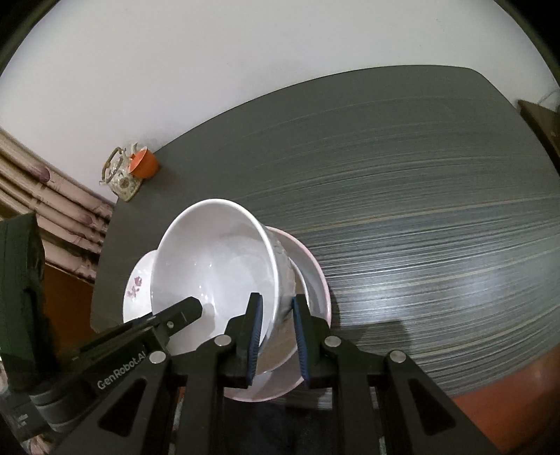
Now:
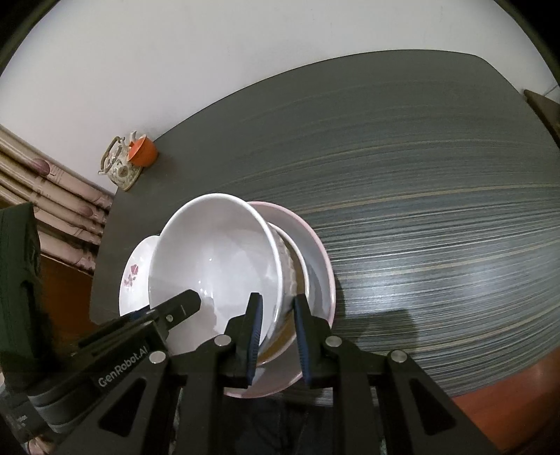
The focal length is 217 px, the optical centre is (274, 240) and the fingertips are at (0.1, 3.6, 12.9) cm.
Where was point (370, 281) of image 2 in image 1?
[364, 296]
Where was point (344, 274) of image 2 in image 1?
[339, 289]
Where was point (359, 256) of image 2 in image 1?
[354, 272]
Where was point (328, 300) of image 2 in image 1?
[325, 310]
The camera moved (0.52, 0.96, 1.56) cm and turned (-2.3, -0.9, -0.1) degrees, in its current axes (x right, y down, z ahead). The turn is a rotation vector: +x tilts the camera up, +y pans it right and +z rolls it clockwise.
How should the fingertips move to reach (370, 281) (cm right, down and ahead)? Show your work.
In image 1: (364, 296)
Lens distortion: small
Without the rotation = (364, 296) rotated by (2.3, 0.9, 0.1) degrees = (367, 287)
Disparity in y = 287 - 281 = 6 px, too small to triangulate
Depth ≈ 17.0 cm
Right of the camera ≈ 8.2 cm
Down from the camera ≈ 3.5 cm
From the fingertips = (right, down, depth) - fingertips = (8.2, 3.5, 17.0) - (0.1, 3.6, 12.9) = (8.1, -0.1, 4.1) cm
Is that point where the fingertips would close? no
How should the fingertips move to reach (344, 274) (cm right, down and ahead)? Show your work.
In image 1: (339, 289)
Lens distortion: small
Without the rotation = (339, 289) rotated by (2.3, 0.9, 0.1) degrees = (342, 280)
Disparity in y = 280 - 274 = 6 px, too small to triangulate
Depth ≈ 18.4 cm
Right of the camera ≈ 6.2 cm
Down from the camera ≈ 3.0 cm
From the fingertips = (right, down, depth) - fingertips = (6.2, 3.0, 18.4) - (0.1, 3.6, 12.9) = (6.1, -0.6, 5.5) cm
Is that point where the fingertips would close? no
